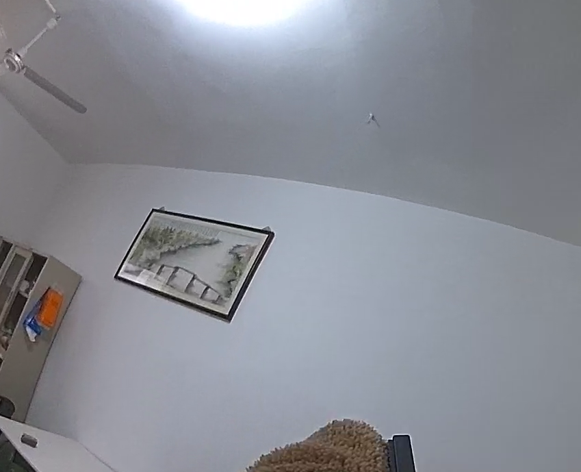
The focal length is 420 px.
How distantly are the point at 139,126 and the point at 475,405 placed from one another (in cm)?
332.0

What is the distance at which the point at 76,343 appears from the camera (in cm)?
296.6

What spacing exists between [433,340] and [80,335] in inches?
102.58

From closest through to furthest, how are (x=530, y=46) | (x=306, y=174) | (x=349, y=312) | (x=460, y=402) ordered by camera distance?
(x=530, y=46) < (x=460, y=402) < (x=349, y=312) < (x=306, y=174)

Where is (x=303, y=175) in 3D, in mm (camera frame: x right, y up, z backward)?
(85, 447, -3094)

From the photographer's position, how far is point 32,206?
4150mm

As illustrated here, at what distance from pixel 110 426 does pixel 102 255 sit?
150.8 cm

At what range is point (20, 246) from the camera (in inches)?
135.12

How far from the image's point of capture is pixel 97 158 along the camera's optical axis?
13.982ft

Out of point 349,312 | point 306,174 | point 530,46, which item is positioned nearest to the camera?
point 530,46

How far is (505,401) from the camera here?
182.8 cm

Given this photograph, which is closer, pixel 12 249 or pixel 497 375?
pixel 497 375

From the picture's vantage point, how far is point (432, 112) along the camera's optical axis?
6.922ft

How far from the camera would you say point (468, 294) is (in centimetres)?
225.9

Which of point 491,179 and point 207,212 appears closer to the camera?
point 491,179

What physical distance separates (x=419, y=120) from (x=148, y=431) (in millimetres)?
2411

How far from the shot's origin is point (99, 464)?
2.182 meters

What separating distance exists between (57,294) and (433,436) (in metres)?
3.023

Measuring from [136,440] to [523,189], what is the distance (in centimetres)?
278.2

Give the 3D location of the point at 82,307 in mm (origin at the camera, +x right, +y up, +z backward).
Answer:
(-1727, -477, -3163)

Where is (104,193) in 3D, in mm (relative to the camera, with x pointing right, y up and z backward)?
(-1857, 502, -3952)

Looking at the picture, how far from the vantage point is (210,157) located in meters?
3.422

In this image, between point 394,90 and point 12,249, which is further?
point 12,249
